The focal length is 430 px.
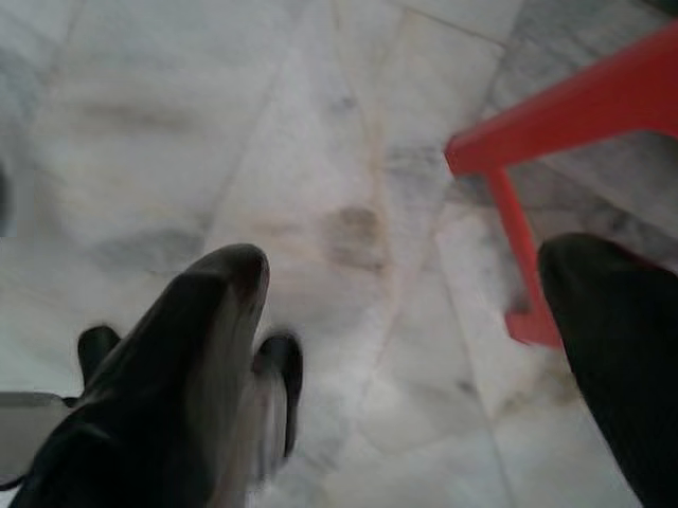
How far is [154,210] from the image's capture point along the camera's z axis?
65.5cm

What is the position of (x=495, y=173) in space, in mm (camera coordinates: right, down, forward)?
(201, -98, 557)

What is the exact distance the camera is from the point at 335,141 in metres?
0.65

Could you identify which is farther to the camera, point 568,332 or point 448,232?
point 448,232

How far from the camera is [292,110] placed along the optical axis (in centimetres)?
64.9

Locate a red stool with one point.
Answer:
(571, 118)

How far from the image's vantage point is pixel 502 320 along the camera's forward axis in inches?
26.52

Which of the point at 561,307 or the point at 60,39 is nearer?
the point at 561,307

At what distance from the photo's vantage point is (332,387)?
66.4cm

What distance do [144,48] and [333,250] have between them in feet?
1.37

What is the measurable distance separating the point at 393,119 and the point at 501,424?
0.52m

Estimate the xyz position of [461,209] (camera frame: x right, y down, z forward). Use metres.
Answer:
(0.188, -0.061, 0.670)

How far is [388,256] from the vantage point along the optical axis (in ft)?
2.22

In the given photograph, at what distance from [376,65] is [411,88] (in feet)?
0.21

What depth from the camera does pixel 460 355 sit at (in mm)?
687

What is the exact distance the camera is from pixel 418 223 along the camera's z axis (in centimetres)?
67.0

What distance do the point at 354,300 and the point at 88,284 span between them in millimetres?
413
